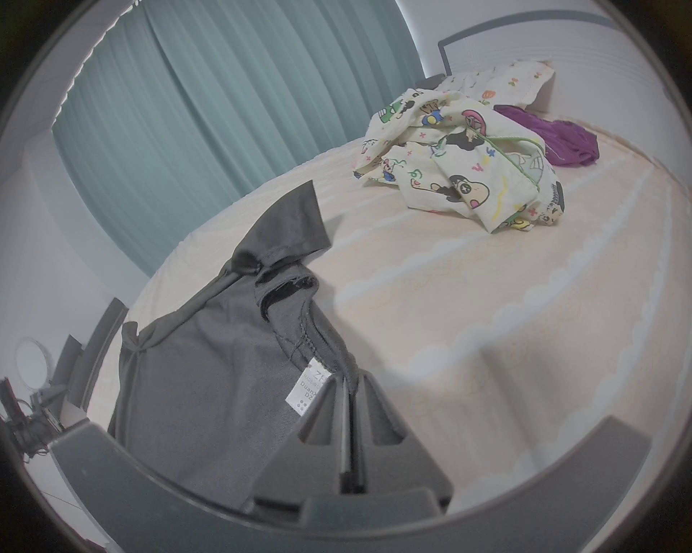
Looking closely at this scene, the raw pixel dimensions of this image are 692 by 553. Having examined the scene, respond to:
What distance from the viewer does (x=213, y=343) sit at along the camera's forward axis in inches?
6.71

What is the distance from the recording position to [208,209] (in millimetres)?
1316

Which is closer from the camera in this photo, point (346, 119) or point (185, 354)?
point (185, 354)

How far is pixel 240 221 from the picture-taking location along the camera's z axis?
0.514m

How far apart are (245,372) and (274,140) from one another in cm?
147.8

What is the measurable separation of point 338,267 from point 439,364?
124 mm

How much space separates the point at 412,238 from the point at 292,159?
1396 mm

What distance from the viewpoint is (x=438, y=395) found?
0.274 ft

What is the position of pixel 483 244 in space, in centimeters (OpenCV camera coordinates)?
(11.7, -2.7, 13.4)

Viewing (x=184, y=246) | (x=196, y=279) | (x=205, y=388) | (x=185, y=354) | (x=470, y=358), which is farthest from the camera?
(x=184, y=246)

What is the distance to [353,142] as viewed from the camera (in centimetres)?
81.1

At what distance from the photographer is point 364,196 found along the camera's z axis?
28.1 centimetres

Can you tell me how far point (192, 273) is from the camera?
0.391 m

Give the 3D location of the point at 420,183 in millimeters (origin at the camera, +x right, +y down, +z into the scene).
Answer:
(82, -102, 182)

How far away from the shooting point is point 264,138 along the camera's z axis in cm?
106.2

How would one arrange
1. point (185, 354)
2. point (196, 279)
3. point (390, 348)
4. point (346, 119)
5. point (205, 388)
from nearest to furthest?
point (390, 348) < point (205, 388) < point (185, 354) < point (196, 279) < point (346, 119)

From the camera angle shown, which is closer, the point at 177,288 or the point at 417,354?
the point at 417,354

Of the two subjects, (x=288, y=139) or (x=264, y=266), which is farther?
(x=288, y=139)

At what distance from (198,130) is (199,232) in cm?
84.4

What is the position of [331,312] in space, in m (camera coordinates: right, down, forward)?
(-0.012, 0.029, 0.150)

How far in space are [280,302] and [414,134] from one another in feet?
0.925

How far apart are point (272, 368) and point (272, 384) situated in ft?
0.040

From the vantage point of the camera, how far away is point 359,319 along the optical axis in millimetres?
136
